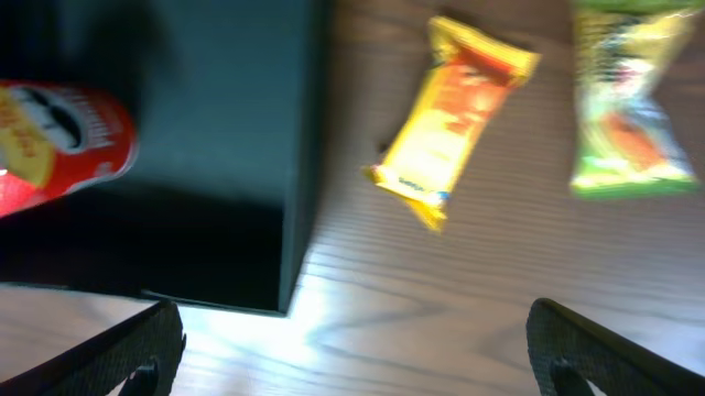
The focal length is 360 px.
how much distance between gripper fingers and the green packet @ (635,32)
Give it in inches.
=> 8.8 inches.
